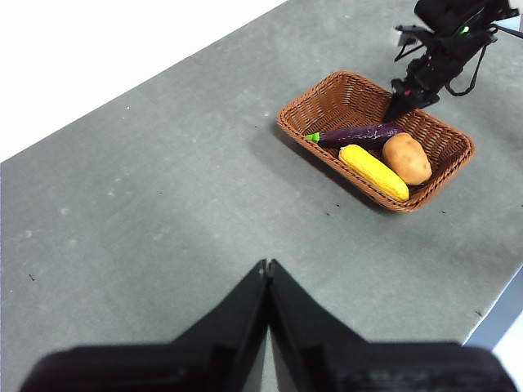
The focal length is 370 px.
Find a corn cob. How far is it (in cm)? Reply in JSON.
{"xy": [372, 171], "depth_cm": 58.7}
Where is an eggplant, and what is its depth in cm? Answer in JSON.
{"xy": [355, 133], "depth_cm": 65.1}
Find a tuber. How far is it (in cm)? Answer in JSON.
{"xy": [408, 158], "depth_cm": 59.2}
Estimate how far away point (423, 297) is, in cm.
52.2
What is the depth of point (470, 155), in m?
0.586
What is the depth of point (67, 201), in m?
0.665
